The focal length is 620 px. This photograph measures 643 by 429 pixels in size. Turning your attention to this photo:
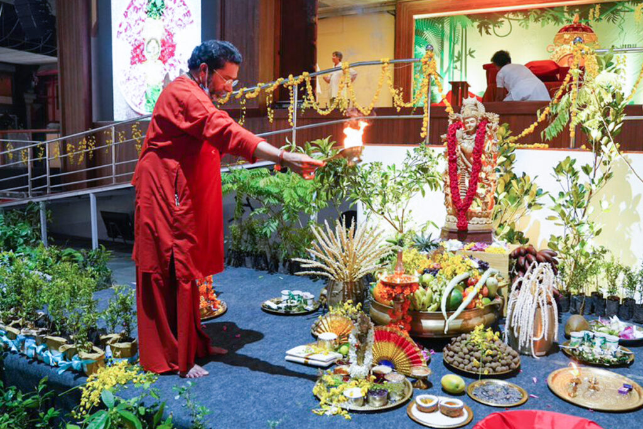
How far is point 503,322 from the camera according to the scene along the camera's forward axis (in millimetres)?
4414

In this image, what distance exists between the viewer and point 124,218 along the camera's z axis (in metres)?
10.0

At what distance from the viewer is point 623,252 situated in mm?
5020

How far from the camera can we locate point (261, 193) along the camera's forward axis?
6305 mm

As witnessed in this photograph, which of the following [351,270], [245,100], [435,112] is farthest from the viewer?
[245,100]

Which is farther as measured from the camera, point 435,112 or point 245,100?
point 245,100

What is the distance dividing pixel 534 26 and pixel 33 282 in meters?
9.58

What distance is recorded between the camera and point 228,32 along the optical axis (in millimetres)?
8672

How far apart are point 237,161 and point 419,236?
3.50m

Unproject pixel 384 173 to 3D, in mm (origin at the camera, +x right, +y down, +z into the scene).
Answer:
(600, -394, 5879)

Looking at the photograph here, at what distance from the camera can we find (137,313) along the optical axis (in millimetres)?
3320

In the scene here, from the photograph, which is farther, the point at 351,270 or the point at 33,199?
the point at 33,199

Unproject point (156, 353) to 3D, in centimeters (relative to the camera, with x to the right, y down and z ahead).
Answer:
(-90, 76, 335)

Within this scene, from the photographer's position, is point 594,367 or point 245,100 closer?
point 594,367

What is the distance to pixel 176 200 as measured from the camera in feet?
10.6

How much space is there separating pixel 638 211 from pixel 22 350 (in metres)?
4.58

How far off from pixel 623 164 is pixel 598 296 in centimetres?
112

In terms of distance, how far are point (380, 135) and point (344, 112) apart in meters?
0.52

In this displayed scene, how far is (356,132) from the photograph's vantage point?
550 centimetres

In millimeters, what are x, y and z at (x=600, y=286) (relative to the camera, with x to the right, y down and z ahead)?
(2202, 570, 4883)

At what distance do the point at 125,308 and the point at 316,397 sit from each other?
144 centimetres

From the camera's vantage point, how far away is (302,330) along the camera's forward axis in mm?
4277

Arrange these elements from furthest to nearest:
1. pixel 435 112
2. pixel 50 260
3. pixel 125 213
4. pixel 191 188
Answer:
1. pixel 125 213
2. pixel 435 112
3. pixel 50 260
4. pixel 191 188
